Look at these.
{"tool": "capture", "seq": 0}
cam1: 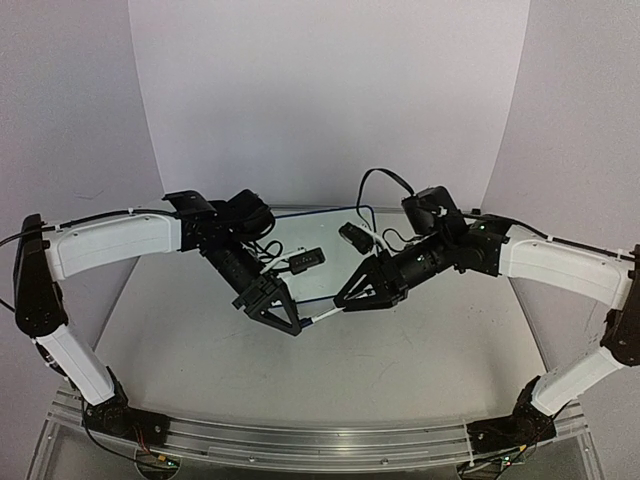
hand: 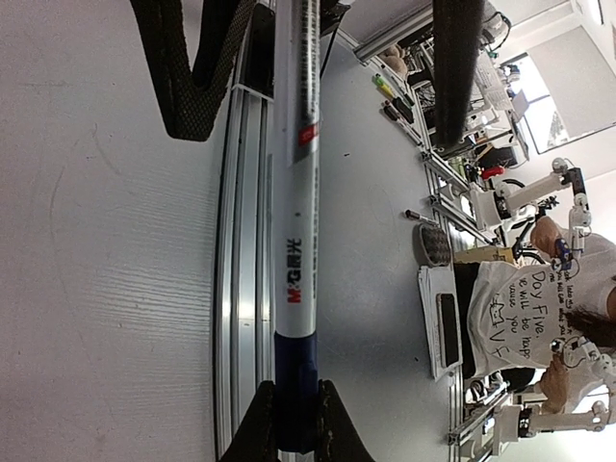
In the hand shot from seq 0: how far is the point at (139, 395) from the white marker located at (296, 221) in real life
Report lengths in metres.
approximately 0.263 metres
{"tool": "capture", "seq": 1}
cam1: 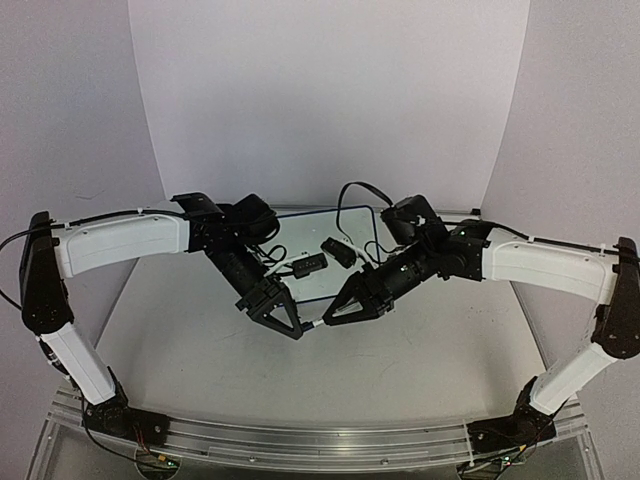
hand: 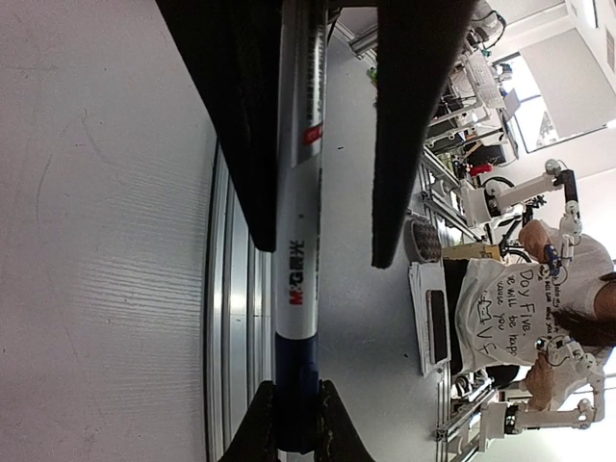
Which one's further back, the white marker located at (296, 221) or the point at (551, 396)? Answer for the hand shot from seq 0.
the point at (551, 396)
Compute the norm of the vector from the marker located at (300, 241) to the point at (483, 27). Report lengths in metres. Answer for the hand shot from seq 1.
approximately 2.114 metres
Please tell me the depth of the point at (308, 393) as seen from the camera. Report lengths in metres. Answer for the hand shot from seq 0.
approximately 0.076 metres
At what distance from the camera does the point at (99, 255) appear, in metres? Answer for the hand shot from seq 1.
approximately 0.241 metres
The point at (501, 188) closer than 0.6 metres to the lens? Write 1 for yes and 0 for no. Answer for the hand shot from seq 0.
0
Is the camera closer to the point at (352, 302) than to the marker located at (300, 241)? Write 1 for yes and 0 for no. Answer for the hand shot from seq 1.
0
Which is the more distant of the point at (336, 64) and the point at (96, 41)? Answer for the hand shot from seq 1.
the point at (336, 64)
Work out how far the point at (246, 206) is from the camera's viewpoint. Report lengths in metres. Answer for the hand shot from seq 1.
approximately 0.074 metres
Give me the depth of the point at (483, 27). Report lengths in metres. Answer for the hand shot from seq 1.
approximately 1.471 metres
